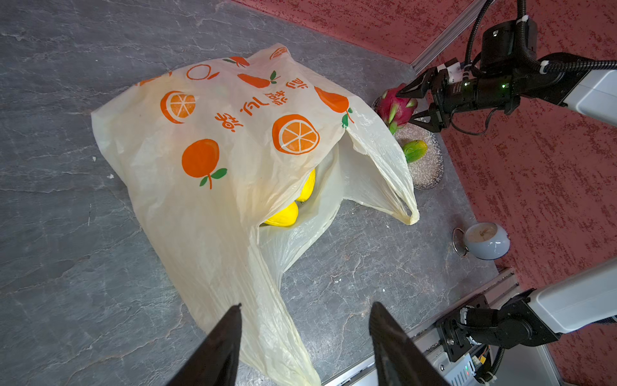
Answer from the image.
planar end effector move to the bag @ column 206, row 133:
11 cm left / 3 cm up.
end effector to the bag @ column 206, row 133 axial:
17 cm.
